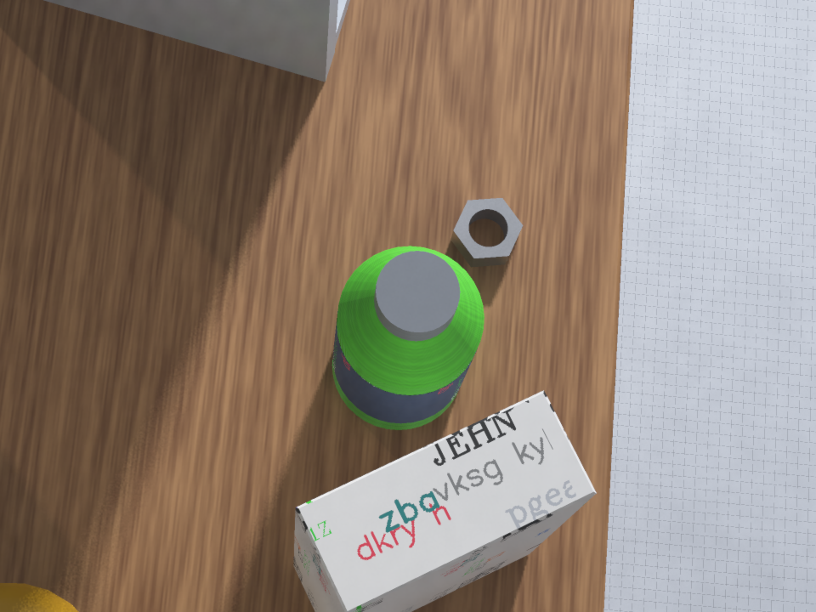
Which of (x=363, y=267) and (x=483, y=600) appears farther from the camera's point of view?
(x=483, y=600)

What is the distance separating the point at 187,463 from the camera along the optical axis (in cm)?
73.4

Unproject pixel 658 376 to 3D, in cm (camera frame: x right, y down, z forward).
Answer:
(22.8, 6.5, 163.6)

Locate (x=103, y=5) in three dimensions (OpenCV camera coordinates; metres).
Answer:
(-0.130, -0.129, 0.768)

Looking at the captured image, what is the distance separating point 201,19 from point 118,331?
135mm

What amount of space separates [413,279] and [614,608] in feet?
3.281

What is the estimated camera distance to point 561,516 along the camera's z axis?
601 millimetres

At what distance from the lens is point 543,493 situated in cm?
57.2

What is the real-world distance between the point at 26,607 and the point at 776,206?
1.153 m

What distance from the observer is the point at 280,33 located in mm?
743

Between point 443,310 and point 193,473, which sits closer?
point 443,310

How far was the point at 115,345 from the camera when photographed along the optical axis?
74.5 cm

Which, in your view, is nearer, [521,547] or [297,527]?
[297,527]

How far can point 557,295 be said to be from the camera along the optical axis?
0.763 m

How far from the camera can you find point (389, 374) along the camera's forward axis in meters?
0.660

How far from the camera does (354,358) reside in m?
0.664

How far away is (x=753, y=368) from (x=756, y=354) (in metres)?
0.014
